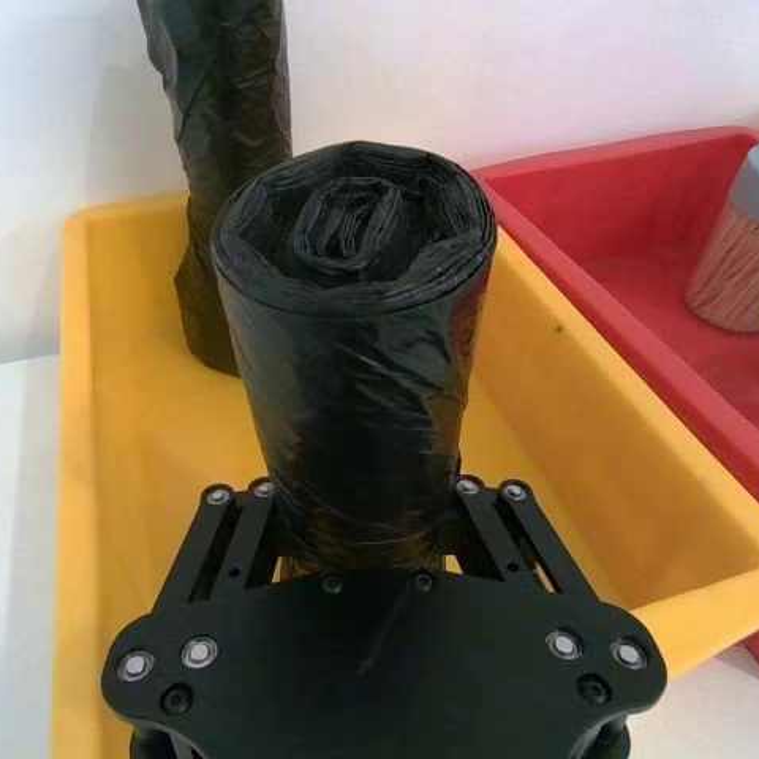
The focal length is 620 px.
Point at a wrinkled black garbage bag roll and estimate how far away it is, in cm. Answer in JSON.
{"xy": [361, 315], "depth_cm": 8.7}
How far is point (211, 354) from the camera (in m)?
0.29
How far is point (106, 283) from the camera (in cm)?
28.3
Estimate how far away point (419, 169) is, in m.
0.11
